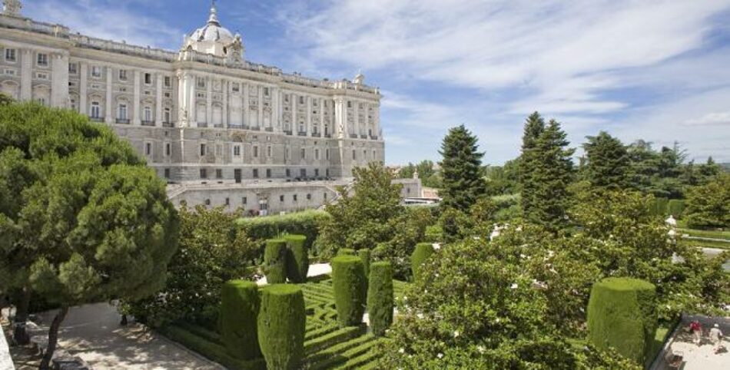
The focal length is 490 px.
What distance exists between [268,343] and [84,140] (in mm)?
6621

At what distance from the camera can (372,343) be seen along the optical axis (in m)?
13.9

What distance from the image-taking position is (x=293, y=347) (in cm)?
1148

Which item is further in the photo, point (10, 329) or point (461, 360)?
point (10, 329)

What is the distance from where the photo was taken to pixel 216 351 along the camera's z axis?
12.6m

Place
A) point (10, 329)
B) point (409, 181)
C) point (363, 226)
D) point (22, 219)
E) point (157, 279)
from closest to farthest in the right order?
point (22, 219) < point (157, 279) < point (10, 329) < point (363, 226) < point (409, 181)

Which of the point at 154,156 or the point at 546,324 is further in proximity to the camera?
the point at 154,156

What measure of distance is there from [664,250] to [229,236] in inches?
531

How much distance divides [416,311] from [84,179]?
7.48 metres

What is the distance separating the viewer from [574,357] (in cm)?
832

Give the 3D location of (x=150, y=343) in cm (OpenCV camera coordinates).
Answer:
(-614, 454, 1393)

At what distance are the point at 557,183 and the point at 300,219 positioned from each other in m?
15.3

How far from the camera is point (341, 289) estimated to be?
1545 centimetres

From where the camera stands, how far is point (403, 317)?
29.2 ft

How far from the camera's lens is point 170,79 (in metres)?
47.9

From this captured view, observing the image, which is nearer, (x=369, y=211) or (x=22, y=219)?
(x=22, y=219)

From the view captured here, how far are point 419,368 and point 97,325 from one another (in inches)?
466

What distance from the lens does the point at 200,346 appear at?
13.0m

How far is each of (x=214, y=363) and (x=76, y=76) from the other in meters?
38.5

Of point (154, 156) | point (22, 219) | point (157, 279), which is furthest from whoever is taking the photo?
point (154, 156)

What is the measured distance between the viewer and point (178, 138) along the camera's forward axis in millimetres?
47000

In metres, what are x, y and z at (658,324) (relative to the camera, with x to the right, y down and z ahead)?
(8.72, 4.15, 14.50)

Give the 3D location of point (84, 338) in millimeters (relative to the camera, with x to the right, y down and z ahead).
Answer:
(-8182, 4466, 14195)
